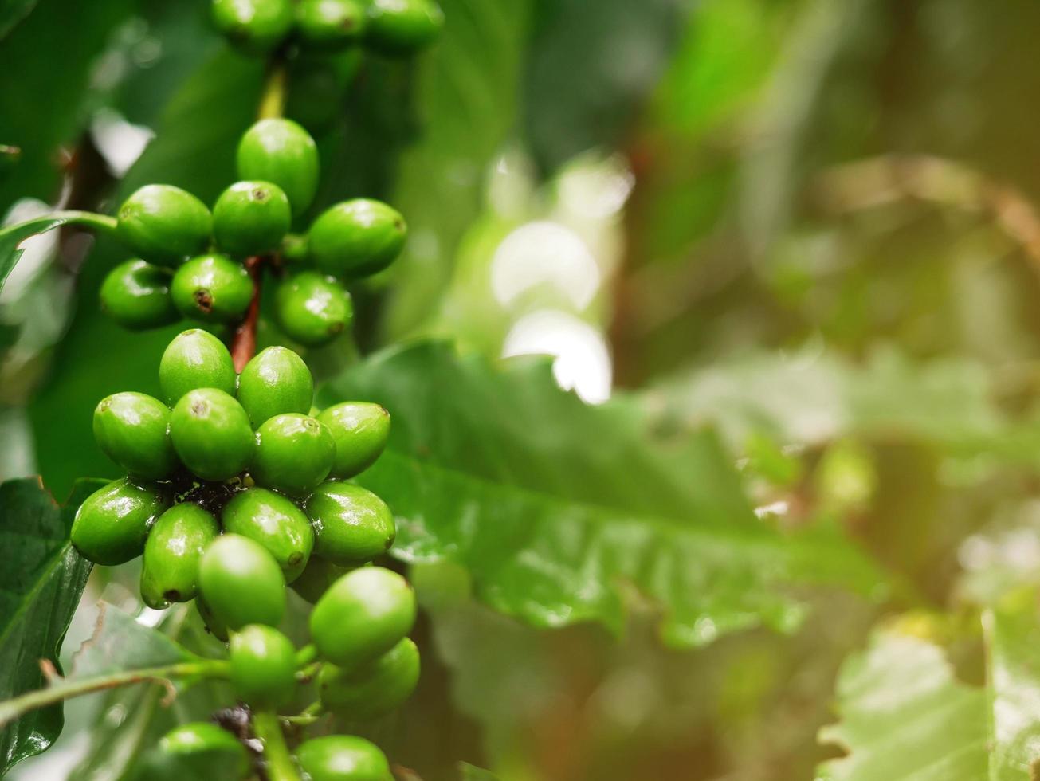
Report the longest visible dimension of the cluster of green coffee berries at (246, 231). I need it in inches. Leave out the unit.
1.8
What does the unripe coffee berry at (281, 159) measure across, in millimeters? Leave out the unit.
11
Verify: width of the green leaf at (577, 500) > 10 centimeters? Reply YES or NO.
NO
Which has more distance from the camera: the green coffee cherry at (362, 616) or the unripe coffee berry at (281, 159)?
unripe coffee berry
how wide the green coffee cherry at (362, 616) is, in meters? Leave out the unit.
0.013
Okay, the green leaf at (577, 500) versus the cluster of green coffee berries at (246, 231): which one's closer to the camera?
cluster of green coffee berries
